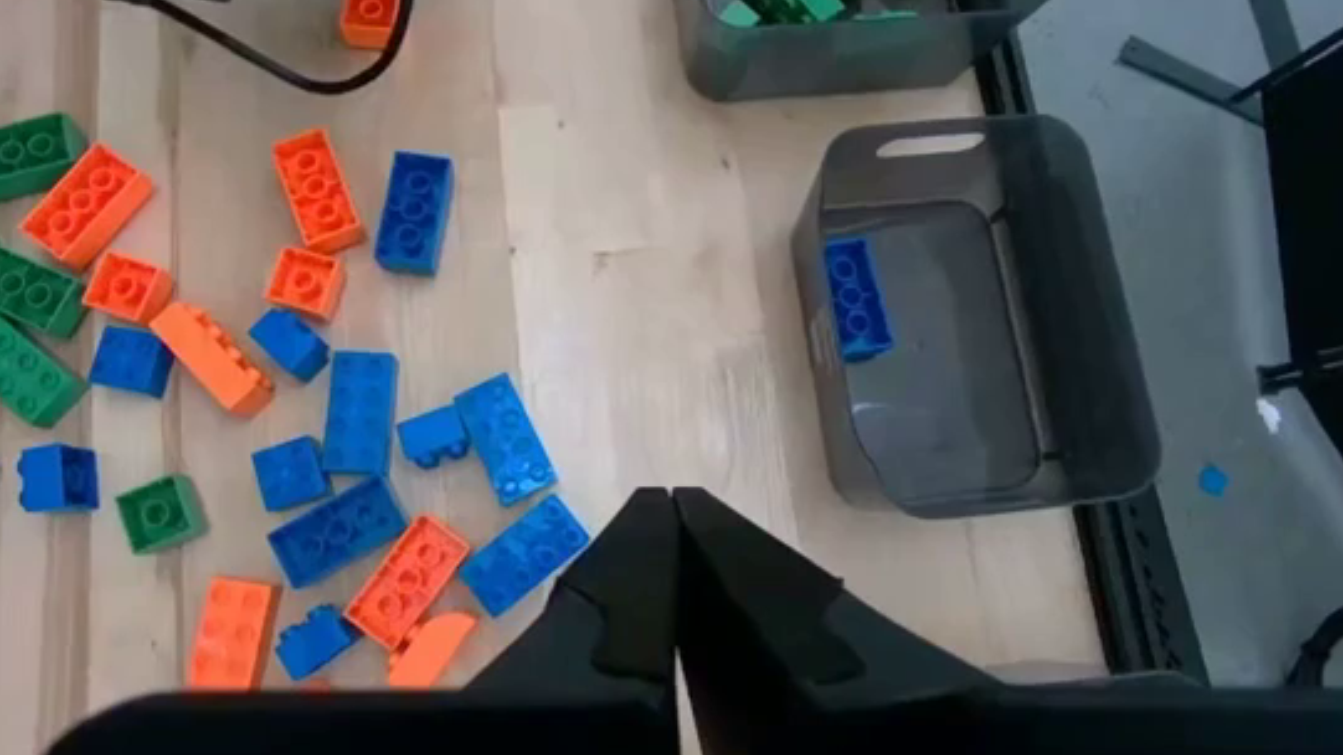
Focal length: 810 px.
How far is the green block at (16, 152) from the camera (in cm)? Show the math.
Physical size ≈ 4.1 cm
Edges: (10, 126), (28, 196)
Size in pixels = √((28 − 10)² + (196 − 126)²) = 72 px
Distance from the camera = focal length × physical size ÷ size in pixels = 810 × 4.1 ÷ 72 = 46.1 cm
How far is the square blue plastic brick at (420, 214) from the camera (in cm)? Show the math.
Physical size ≈ 3.4 cm
Edges: (385, 207), (445, 219)
Size in pixels = √((445 − 385)² + (219 − 207)²) = 61 px
Distance from the camera = focal length × physical size ÷ size in pixels = 810 × 3.4 ÷ 61 = 45.1 cm
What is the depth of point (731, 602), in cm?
7.3
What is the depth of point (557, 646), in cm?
6.4
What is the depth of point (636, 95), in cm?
49.0
